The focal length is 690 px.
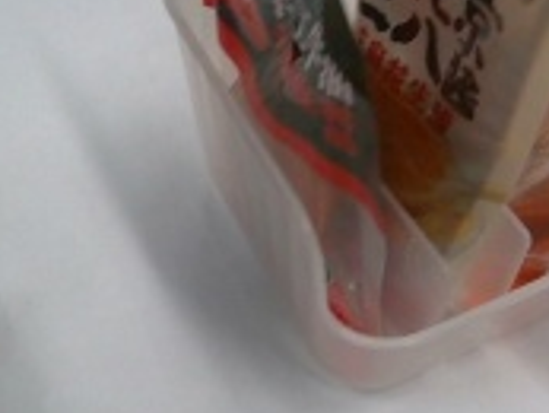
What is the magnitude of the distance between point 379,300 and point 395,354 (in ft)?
0.064

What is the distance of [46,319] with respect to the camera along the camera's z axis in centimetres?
25.5

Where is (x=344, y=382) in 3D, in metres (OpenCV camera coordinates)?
(0.024, 0.061, 0.240)

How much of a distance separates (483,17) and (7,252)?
20.1 cm

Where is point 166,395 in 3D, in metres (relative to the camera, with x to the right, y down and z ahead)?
(-0.038, 0.066, 0.237)

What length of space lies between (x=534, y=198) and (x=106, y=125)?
0.187 meters

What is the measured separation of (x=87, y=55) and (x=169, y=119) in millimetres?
67

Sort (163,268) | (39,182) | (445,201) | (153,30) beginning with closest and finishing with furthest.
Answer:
(445,201)
(163,268)
(39,182)
(153,30)

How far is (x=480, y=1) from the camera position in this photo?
161 millimetres

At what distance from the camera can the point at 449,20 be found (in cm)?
17.5

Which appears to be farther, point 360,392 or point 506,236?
point 360,392

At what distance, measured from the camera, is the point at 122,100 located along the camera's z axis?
0.328 meters

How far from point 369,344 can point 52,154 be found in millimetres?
180

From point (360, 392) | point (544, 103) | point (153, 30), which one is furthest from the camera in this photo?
point (153, 30)

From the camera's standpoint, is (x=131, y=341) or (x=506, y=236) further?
(x=131, y=341)

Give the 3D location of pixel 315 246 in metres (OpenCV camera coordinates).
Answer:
(0.010, 0.010, 0.179)

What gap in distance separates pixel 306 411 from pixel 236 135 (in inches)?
3.80

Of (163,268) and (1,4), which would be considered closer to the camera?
(163,268)

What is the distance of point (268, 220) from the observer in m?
0.221

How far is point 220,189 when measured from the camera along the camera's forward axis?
286mm

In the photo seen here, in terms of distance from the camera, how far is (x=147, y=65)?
1.127 feet

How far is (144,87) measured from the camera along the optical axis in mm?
334

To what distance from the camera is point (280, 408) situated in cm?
23.5
